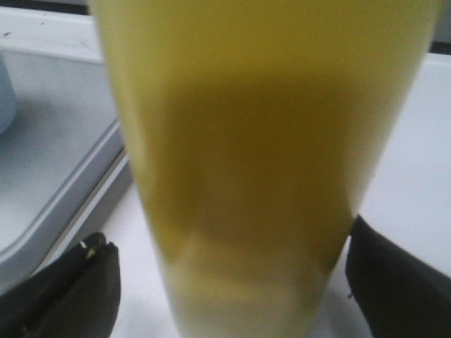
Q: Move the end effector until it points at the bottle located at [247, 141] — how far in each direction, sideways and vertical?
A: 0.2 centimetres to the right / 5.1 centimetres up.
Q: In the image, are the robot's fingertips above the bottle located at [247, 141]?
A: No.
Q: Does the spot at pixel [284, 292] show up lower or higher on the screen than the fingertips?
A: Lower.
